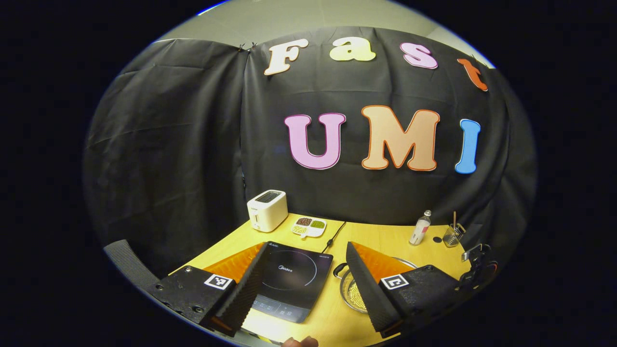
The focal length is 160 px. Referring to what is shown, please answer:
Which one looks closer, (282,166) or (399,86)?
(399,86)

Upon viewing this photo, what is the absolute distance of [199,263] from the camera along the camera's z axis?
388 mm

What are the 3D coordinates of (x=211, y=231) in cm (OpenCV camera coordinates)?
(-58.2, 37.8, 74.1)

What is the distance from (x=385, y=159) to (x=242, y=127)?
83.0cm

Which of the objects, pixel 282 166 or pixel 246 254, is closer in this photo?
pixel 246 254

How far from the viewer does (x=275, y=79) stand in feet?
2.295

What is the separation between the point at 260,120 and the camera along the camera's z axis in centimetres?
79.9

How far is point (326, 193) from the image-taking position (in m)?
0.767

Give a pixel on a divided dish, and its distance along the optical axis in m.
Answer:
(309,226), 0.728 m

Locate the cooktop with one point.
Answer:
(291,279)

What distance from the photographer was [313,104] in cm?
66.3

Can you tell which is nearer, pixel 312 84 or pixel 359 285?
pixel 359 285

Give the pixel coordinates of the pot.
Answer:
(354, 291)

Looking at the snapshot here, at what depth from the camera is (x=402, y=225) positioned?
665 mm

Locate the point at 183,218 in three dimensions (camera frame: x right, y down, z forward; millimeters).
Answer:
(-659, 250, 585)

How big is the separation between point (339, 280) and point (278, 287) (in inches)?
7.99

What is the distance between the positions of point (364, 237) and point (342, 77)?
85.4 centimetres

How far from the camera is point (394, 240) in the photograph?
1.860 ft

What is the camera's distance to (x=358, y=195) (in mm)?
708

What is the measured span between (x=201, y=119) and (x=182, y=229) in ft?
2.224

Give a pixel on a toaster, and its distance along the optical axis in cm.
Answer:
(267,209), 65.0 cm
